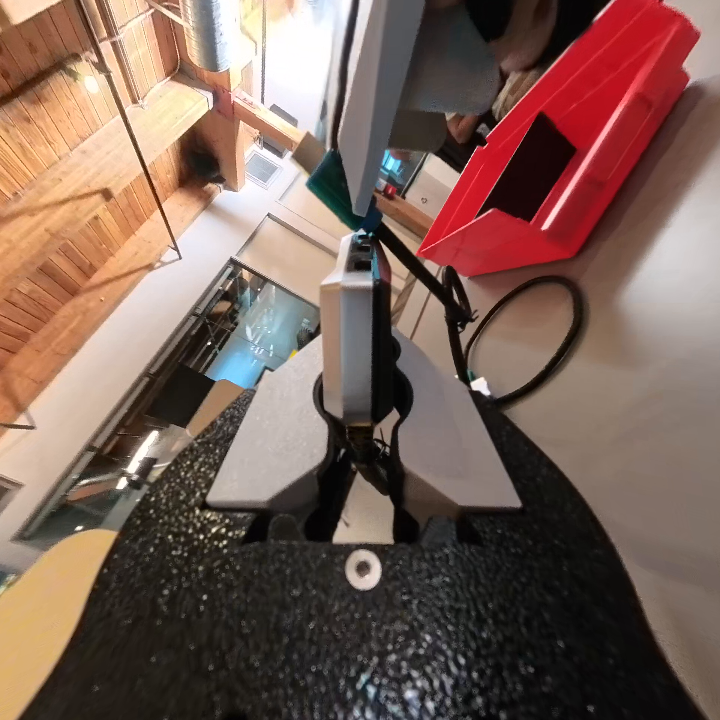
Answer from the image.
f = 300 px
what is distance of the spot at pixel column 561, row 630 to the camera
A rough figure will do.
4 centimeters.
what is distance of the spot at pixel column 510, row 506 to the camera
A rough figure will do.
6 centimeters.
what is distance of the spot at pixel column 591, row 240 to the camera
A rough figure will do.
30 centimeters.
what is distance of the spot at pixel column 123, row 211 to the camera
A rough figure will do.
342 centimeters.
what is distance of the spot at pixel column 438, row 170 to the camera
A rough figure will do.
415 centimeters.
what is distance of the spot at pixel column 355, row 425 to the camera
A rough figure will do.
8 centimeters.
